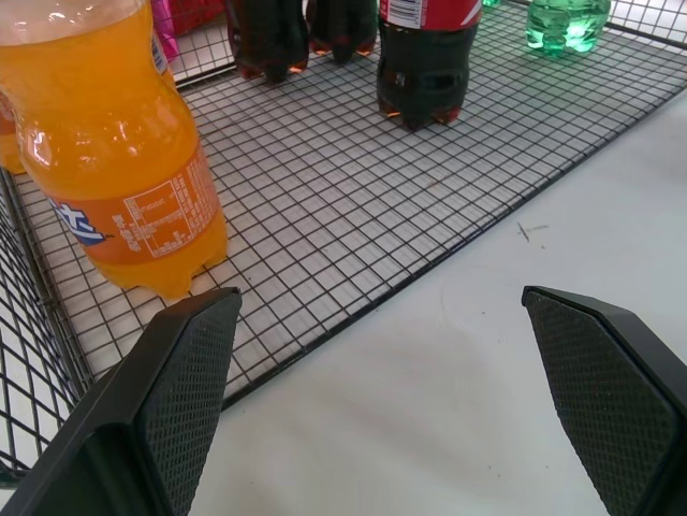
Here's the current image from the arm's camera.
### Answer this for the image: pixel (405,110) closer to the camera than pixel (537,62)? (yes/no)
Yes.

### What is the direct line distance between pixel (246,120) and pixel (498,244) (cm)? Roughly is fine.
20

### So how far away from us is pixel (246,120) in this picture (cm)? Roughly is fine.
31

### Give the depth of pixel (566,198) relative to the camera. [cm] Roughly is fine.
24

### Camera distance of pixel (498,244) (cm)? Roughly is fine.
22

